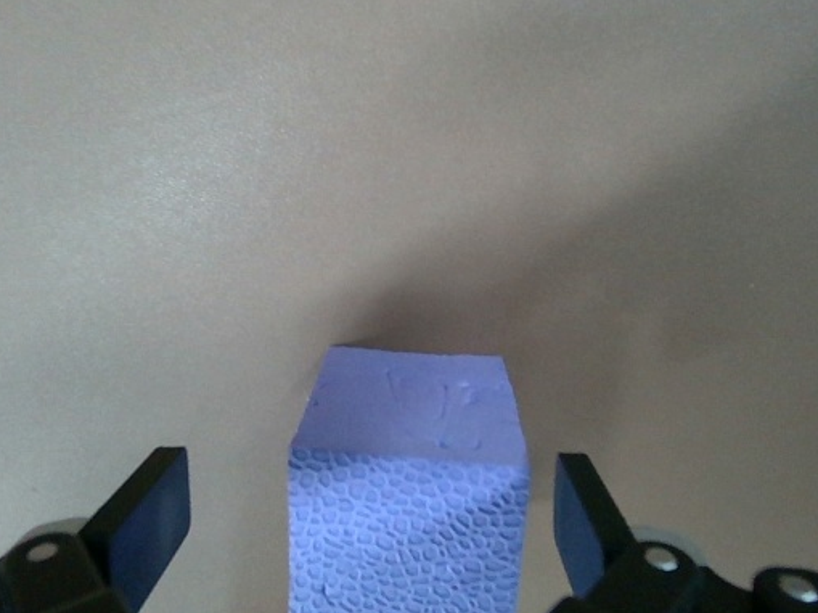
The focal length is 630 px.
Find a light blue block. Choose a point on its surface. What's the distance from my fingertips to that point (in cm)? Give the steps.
Where the fingertips would meet: pixel (372, 484), depth ~ 16.4 cm
Light blue block: pixel (409, 459), depth ~ 15.0 cm
Forward = object depth - fingertip depth = 15.0 - 16.4 = -1.4 cm
Right of the fingertips ~ 1.0 cm
Down from the fingertips ~ -1.1 cm
Distance = sqrt(forward**2 + right**2 + down**2) = sqrt((-1.4)**2 + 1.0**2 + (-1.1)**2) = 2.0 cm
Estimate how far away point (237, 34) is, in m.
0.19
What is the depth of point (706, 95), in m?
0.18
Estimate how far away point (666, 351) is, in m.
0.20
